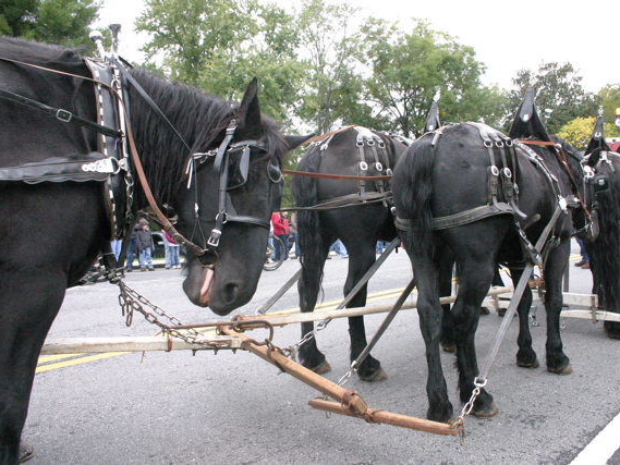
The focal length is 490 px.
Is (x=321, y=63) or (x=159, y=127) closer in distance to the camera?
(x=159, y=127)

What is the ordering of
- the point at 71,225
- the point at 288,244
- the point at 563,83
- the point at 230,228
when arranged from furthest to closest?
the point at 563,83
the point at 288,244
the point at 230,228
the point at 71,225

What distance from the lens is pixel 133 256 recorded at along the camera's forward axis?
1470 cm

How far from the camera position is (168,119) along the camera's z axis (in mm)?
2419

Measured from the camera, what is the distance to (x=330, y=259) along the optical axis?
51.3ft

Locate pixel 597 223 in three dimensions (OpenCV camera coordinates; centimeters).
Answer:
(340, -10, 575)

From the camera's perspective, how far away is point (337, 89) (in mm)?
35502

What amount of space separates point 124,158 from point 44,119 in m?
0.34

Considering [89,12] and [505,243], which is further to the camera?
[89,12]

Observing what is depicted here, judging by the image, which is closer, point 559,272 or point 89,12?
point 559,272

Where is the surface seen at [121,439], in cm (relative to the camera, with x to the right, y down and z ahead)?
(-121, 133, 317)

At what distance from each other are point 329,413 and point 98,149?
2254 mm

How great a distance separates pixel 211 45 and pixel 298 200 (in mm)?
23837

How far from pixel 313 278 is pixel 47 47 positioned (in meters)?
2.73

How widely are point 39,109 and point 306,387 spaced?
2.98m

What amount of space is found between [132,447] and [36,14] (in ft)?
59.3

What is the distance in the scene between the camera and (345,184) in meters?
4.28

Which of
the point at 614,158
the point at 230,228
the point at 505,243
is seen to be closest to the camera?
the point at 230,228

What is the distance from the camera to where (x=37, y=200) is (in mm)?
1861

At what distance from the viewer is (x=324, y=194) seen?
4.37m

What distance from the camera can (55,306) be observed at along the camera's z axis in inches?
75.3

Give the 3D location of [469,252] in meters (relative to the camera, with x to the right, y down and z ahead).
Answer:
(1.08, 0.13, 3.31)

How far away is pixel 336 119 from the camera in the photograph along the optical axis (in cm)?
3660
